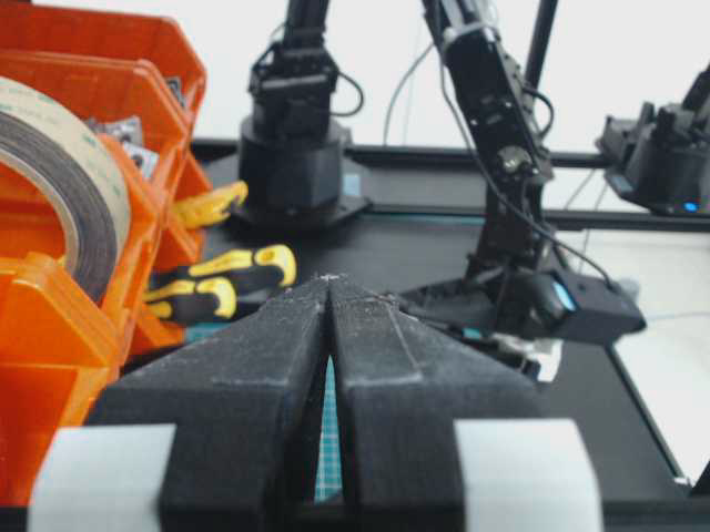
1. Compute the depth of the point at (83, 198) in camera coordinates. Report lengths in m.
0.336
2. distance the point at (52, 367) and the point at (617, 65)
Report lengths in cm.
159.7
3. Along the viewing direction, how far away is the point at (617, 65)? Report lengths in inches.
63.8
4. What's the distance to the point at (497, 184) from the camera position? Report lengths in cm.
52.4
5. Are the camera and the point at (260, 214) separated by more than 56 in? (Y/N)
N
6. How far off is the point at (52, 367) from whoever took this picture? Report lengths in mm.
307
